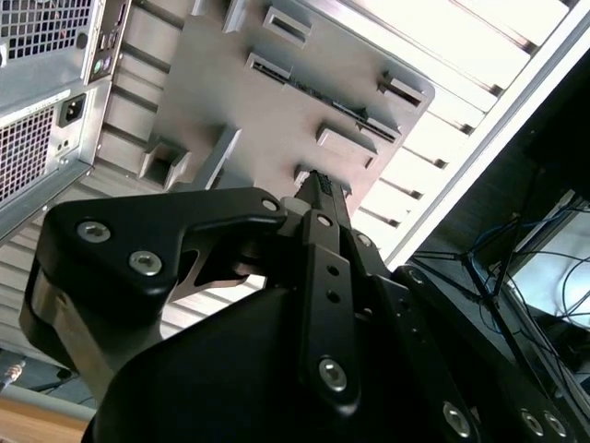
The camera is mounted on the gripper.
How far does pixel 253,133 lie from the point of view of this shot, in centimetres? Round it.
34

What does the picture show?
A black robot gripper is held over a grey plate with raised brackets, next to vented metal electronic equipment.

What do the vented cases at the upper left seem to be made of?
Metal

is the camera less than 20 centimetres away from pixel 323,63
Answer yes or no.
no

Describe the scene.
A black robotic gripper with silver screws reaches across a grey metal plate fitted with several raised brackets and slots. The plate rests on a pale, ridged surface with a light metal frame along one side. Metal equipment with mesh vents and a power socket is at the upper left, and loose cables hang in the dark area on the right.

